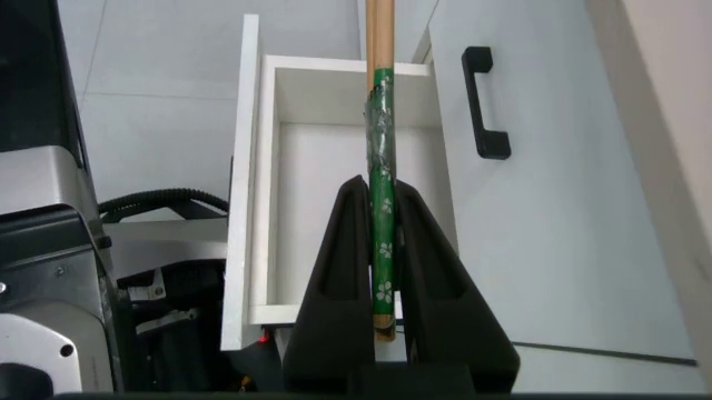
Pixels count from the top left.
the surface at x=427, y=99 z distance from camera: 41.1 centimeters
